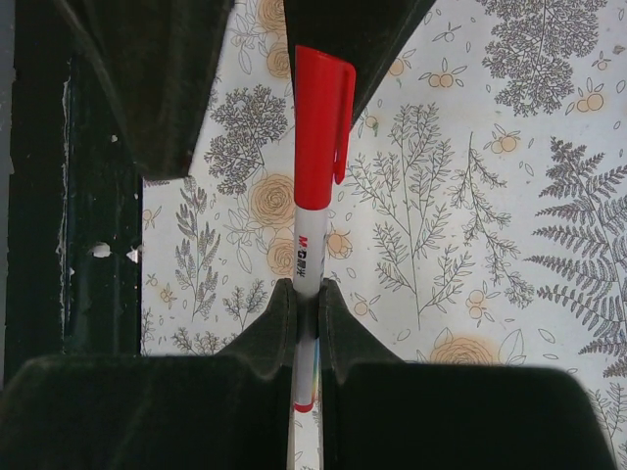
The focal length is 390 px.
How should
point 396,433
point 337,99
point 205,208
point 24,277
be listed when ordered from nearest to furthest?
point 396,433
point 337,99
point 205,208
point 24,277

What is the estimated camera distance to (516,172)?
25.5 centimetres

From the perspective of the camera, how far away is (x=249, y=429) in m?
0.046

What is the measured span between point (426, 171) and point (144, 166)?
0.710 feet

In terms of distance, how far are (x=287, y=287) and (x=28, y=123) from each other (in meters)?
0.320

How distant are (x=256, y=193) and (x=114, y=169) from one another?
12.2 centimetres

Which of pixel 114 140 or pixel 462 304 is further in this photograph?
pixel 114 140

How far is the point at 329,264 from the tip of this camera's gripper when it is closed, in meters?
0.124

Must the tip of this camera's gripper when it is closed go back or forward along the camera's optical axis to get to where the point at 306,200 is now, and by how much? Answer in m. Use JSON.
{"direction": "back", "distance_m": 0.041}

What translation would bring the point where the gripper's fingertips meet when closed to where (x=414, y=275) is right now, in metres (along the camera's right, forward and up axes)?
(0.070, 0.113, -0.006)

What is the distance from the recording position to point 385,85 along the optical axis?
0.895ft

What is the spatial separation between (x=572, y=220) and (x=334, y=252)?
157 millimetres

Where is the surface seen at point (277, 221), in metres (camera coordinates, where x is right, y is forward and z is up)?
(-0.026, 0.281, 0.013)

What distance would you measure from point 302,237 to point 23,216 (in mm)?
313

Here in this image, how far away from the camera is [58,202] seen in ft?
1.023

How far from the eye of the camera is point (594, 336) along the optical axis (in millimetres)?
242

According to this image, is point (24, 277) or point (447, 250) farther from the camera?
point (24, 277)

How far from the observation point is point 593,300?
0.799ft

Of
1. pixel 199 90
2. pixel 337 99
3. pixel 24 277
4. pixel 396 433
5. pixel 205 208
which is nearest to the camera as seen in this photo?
pixel 396 433

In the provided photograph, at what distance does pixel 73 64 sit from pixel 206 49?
330 millimetres

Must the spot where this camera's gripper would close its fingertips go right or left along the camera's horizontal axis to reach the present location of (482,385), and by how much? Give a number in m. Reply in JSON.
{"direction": "right", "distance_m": 0.016}

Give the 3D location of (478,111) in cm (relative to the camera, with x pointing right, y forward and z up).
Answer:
(11.3, 26.2, 8.8)

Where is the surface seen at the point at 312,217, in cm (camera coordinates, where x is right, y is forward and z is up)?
(-0.1, 11.1, 0.6)

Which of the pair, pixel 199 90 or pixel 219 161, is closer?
pixel 199 90

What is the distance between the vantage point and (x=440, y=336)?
258 mm

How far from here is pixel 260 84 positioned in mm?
289

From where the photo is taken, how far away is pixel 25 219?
31.6 centimetres
